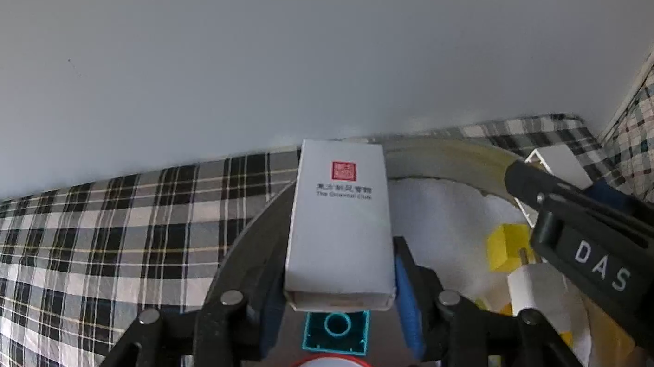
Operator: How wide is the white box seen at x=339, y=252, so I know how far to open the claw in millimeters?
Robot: ~38 millimetres
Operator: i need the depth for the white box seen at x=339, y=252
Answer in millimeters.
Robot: ~98 millimetres
